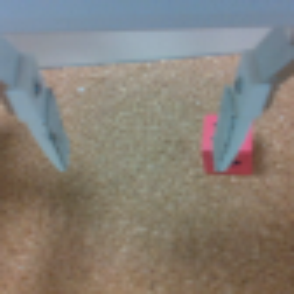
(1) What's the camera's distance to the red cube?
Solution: About 27.6 cm.
